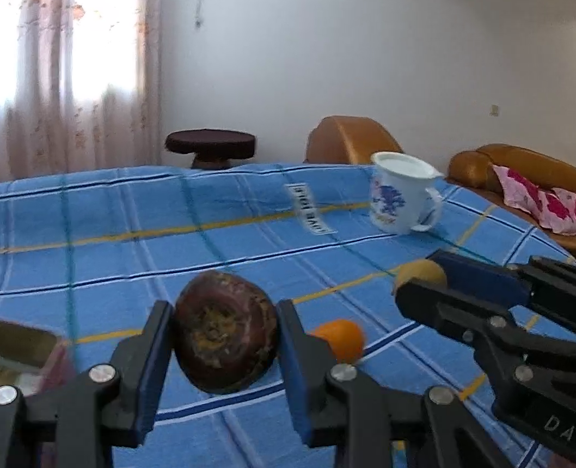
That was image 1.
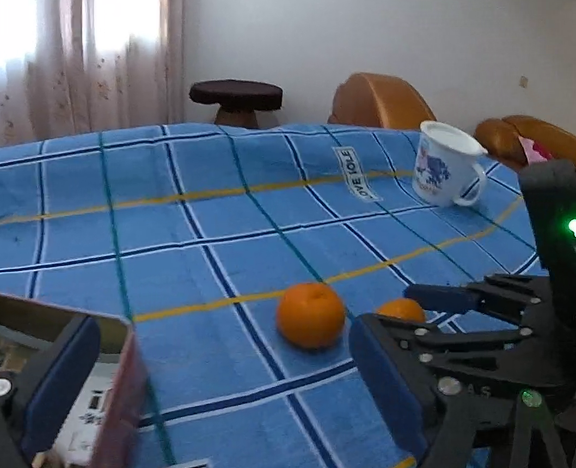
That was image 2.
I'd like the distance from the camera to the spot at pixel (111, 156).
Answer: 32.9 cm.
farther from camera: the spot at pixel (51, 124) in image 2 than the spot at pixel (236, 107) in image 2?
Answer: No.
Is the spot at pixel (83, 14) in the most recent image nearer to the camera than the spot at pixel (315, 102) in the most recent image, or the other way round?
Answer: The spot at pixel (83, 14) in the most recent image.
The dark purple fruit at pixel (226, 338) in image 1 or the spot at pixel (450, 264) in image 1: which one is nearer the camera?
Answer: The dark purple fruit at pixel (226, 338) in image 1.
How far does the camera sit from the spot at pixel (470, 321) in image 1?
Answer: 11.2 cm.
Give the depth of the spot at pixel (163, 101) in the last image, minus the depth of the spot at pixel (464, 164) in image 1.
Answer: -34.9 cm.
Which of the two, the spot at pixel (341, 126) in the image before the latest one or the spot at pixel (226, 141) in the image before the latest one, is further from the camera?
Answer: The spot at pixel (226, 141) in the image before the latest one.
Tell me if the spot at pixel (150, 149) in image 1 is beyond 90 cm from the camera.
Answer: Yes.
